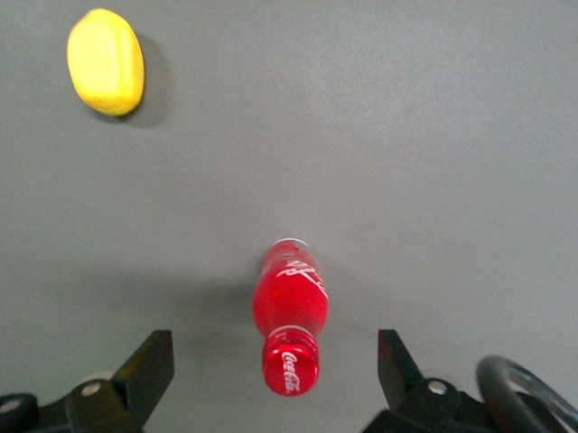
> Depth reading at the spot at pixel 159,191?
32.6 cm
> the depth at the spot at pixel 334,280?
34.3 cm
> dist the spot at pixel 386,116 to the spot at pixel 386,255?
13.3 cm
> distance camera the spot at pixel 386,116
32.3 cm
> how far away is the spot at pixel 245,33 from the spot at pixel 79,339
33.5 cm
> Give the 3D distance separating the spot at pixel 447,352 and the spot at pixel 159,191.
33.0 cm
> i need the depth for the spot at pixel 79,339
34.3 cm
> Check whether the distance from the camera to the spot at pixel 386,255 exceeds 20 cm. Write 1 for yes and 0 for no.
1
